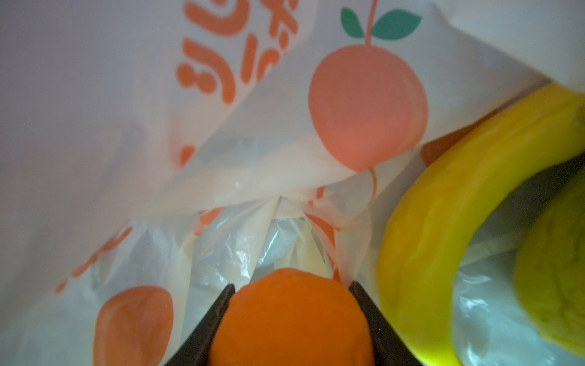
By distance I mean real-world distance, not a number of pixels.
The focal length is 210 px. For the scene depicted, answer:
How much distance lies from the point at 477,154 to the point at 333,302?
88 millimetres

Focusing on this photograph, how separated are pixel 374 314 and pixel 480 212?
0.222 feet

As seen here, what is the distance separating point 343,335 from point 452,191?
0.073 m

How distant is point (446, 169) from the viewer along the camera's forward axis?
0.317 ft

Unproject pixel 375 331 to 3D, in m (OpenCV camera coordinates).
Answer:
(0.027, 0.045, 0.064)

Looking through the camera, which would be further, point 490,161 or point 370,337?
point 490,161

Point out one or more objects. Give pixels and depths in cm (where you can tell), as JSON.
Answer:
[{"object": "yellow-green mango", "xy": [557, 269]}, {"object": "yellow banana", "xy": [443, 206], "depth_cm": 9.0}, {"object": "orange", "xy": [289, 323]}]

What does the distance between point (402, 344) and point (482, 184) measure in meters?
0.071

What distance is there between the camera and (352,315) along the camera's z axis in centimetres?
7.0

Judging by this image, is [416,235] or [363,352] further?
[416,235]

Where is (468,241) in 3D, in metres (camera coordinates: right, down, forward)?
(0.082, 0.028, 0.094)

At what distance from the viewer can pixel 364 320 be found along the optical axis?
0.068 meters

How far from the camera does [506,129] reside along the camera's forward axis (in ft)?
0.291

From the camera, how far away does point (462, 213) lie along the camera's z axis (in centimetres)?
8.8

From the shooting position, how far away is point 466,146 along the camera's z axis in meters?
0.096

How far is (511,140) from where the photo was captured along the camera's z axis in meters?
0.086

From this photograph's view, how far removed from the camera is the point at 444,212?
0.295ft
